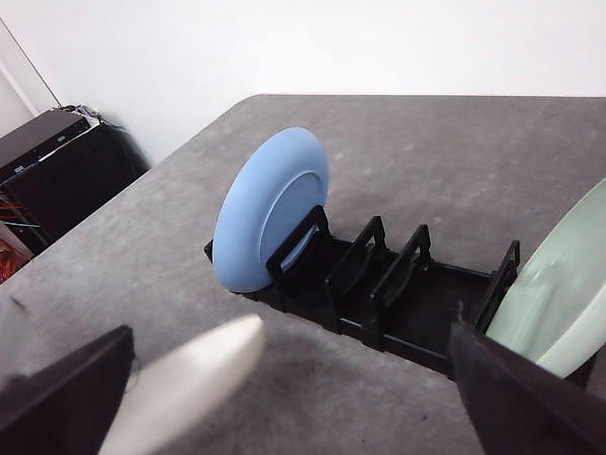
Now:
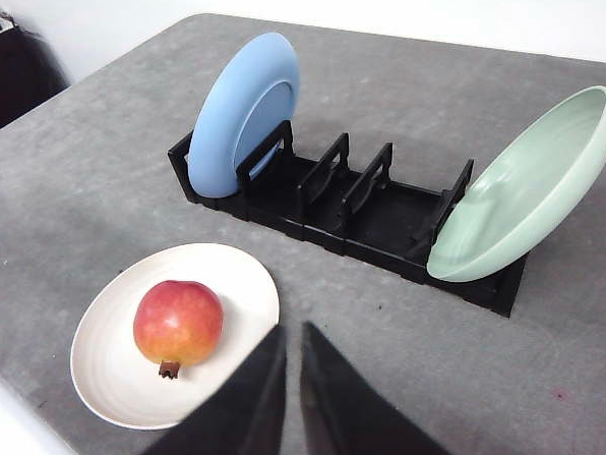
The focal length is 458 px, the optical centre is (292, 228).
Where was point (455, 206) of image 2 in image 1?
[506, 290]
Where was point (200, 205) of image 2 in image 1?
[241, 296]
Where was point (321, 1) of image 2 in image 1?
[362, 71]
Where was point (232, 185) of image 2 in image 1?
[263, 279]
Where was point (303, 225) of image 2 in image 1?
[338, 318]
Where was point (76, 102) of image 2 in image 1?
[140, 195]
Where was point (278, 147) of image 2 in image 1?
[314, 230]
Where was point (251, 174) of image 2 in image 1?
[284, 265]
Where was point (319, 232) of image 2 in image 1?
[355, 326]
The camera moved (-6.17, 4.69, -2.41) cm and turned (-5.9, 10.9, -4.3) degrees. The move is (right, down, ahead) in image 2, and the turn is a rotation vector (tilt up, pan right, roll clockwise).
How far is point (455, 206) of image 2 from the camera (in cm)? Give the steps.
Match in image 1: (506, 290)
Lens distortion: small
Without the rotation = (506, 290) rotated by (5.9, -10.9, 4.3) degrees = (403, 251)
Shift in x = 403 - 455 = -52 px
Pixels from centre = 403 - 292 = 111 px
Depth = (focal length * move right - pixels from centre * move ahead) / shift = (458 * (-6.17) - 111 * (-2.41)) / (-52) = (-2825.86 - (-267.51)) / (-52) = -2558.35 / (-52) = 49.2 cm
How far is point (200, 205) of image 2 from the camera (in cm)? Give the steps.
Match in image 1: (241, 296)
Lens distortion: small
Without the rotation = (241, 296) rotated by (5.9, -10.9, 4.3) degrees = (147, 243)
Shift in x = 147 - 200 = -53 px
Pixels from centre = 147 - 292 = -145 px
Depth = (focal length * move right - pixels from centre * move ahead) / shift = (458 * (-6.17) - (-145) * (-2.41)) / (-53) = (-2825.86 - 349.45) / (-53) = -3175.31 / (-53) = 59.9 cm
